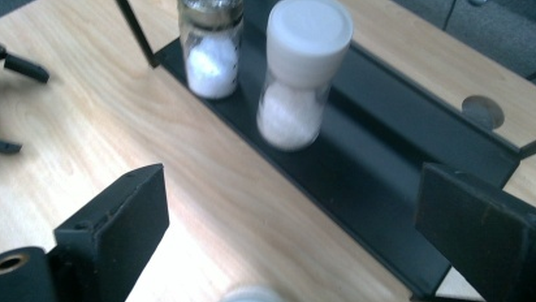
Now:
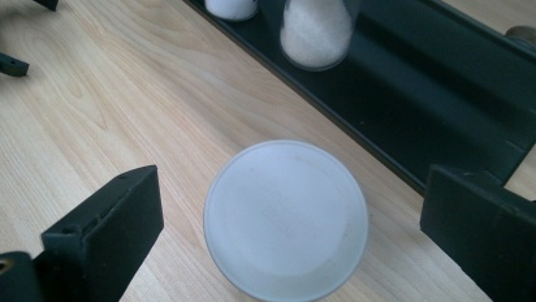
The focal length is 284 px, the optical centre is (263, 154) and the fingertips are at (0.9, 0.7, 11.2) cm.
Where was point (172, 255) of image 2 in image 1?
out of view
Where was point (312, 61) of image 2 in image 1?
[287, 144]
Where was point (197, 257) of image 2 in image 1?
out of view
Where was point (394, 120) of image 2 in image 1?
[361, 196]
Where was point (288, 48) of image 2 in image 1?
[264, 132]
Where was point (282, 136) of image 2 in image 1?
[261, 211]
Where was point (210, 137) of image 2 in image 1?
[194, 214]
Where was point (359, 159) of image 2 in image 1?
[330, 233]
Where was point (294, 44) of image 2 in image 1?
[270, 130]
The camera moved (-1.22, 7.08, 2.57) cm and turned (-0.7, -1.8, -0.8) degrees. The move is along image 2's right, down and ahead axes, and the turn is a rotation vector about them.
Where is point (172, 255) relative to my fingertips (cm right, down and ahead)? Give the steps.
Same point in image 1: out of view, so can't triangulate
Depth ~ 22.0 cm
Right of the camera = (x - centre x) * depth / focal length = (172 - 263) * 22.0 / 284 = -7.0 cm
Down from the camera = (y - centre y) * depth / focal length = (255 - 154) * 22.0 / 284 = 7.8 cm
From the fingertips = (right, down, depth) - fingertips = (-7.0, 7.8, 22.0) - (0.9, 0.7, 11.2) = (-7.9, 7.1, 10.8) cm
Between the fingers? no
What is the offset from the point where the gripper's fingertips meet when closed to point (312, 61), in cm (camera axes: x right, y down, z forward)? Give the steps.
Same point in image 1: (287, 144)
Lens distortion: small
Without the rotation = (287, 144) rotated by (0.7, 1.8, 0.8) degrees = (296, 141)
Shift in y = 141 - 61 = 80 px
Pixels from centre = 141 - 154 = -13 px
Depth = (focal length * move down - pixels from centre * move ahead) / shift = (284 * 7.08 - (-13) * 2.57) / 80 = (2010.72 - (-33.41)) / 80 = 2044.13 / 80 = 25.6 cm
Right of the camera = (x - centre x) * depth / focal length = (312 - 263) * 25.6 / 284 = 4.4 cm
Down from the camera = (y - centre y) * depth / focal length = (61 - 154) * 25.6 / 284 = -8.4 cm
From the fingertips = (right, down, depth) - fingertips = (4.4, -8.4, 25.6) - (0.9, 0.7, 11.2) = (3.5, -9.1, 14.4) cm
Between the fingers? no
